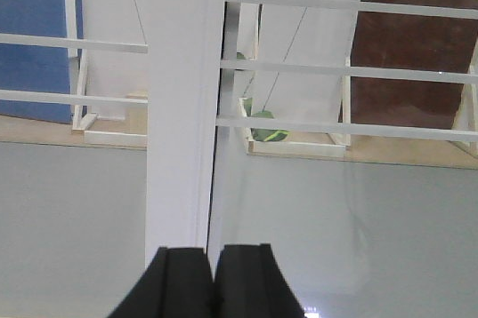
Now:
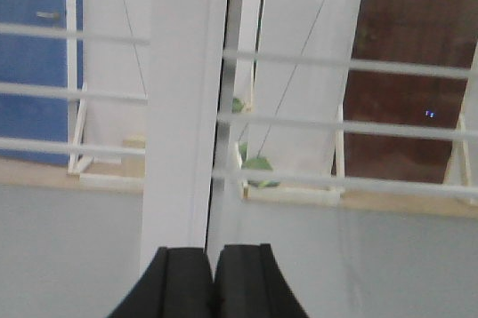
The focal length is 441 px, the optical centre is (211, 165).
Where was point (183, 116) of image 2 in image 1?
[186, 65]
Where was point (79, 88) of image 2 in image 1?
[79, 37]
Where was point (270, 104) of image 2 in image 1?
[276, 51]
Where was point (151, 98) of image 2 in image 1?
[152, 46]
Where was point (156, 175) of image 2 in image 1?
[159, 127]
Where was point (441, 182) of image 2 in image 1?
[450, 129]
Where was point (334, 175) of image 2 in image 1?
[340, 122]
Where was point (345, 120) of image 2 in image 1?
[355, 67]
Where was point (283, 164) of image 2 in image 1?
[290, 115]
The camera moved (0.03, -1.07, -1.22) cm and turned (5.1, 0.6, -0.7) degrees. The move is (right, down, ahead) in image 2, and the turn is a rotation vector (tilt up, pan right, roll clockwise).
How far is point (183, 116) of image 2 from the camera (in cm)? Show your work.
Same point in image 1: (186, 65)
Lens distortion: small
With the camera's turn undone = (186, 65) rotated by (-5.1, -0.6, 0.7) degrees = (183, 105)
Shift in y = 105 − 116 = -11 px
Pixels from centre = 105 − 165 = -60 px
Depth = (focal length × move down − pixels from centre × move ahead) ÷ shift = (441 × (-1.07) − (-60) × (-1.22)) ÷ (-11) = (-471.87 − 73.2) ÷ (-11) = -545.07 ÷ (-11) = 49.6 cm
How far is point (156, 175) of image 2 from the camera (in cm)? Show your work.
Same point in image 1: (159, 127)
Lens distortion: small
With the camera's turn undone = (159, 127) rotated by (-5.1, -0.6, 0.7) degrees = (155, 166)
Shift in y = 166 − 175 = -9 px, too small to triangulate
Depth by eye ≈ 50.8 cm
